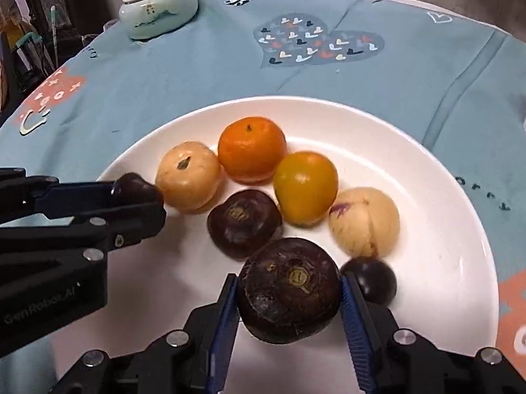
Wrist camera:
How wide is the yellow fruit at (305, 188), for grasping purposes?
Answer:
It measures about 3.6 cm.
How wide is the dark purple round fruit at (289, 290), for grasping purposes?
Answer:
It measures about 4.0 cm.
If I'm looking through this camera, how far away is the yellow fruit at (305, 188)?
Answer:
The camera is 16.0 cm from the yellow fruit at (305, 188).
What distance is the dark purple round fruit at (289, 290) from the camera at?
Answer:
Maybe 10.4 cm.
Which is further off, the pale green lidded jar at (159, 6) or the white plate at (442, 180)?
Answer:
The pale green lidded jar.
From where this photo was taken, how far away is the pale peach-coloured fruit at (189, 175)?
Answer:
I'd estimate 17.2 cm.
